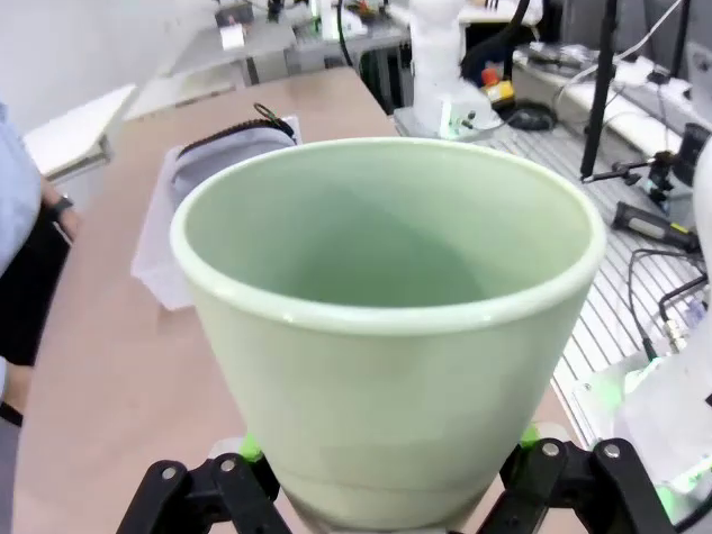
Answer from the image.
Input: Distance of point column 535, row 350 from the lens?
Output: 6.3 cm
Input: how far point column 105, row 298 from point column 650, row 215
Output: 90.0 cm
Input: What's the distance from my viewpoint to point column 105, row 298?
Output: 48.0 cm
